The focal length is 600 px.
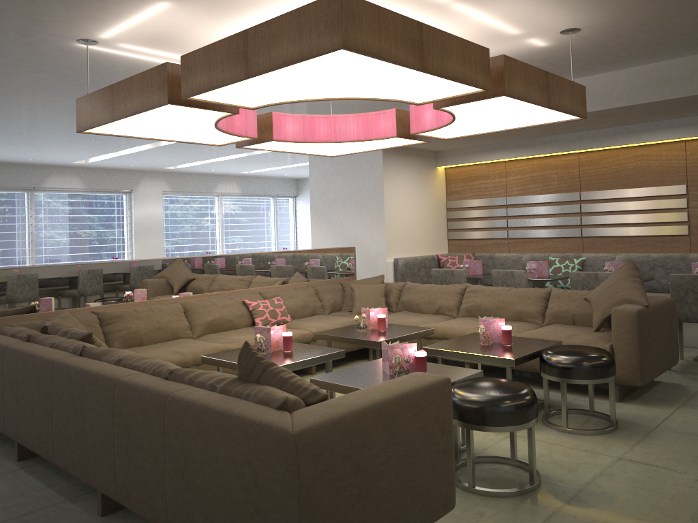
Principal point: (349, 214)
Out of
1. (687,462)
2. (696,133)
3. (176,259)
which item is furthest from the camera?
(696,133)

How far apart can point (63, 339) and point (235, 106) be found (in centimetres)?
156

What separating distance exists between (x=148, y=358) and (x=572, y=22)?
3.27 m

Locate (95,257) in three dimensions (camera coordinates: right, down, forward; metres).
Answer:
(-4.72, 0.80, 11.19)

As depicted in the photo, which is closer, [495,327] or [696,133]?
[495,327]

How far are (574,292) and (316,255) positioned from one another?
2576 mm

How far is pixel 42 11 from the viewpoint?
11.3 ft

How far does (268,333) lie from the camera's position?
12.9 ft

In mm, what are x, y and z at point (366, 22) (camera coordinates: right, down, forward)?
(71, -781, 2449)

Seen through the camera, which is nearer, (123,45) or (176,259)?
(123,45)

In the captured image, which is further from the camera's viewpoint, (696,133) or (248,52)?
(696,133)

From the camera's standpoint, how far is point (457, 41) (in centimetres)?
295

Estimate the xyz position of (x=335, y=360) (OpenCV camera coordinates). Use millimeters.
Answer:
(-128, 1345, 5528)

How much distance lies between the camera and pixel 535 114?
395 centimetres

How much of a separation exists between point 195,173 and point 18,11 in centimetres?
922

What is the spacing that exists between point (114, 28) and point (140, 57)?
2.07 ft

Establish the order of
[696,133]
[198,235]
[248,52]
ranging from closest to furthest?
[248,52] → [696,133] → [198,235]

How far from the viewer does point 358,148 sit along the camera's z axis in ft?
17.3

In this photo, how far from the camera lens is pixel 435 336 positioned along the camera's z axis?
4860mm

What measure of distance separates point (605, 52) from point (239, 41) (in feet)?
10.3

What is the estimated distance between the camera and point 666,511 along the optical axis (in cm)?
245

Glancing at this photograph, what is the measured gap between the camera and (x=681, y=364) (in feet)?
16.2

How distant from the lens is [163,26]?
377cm
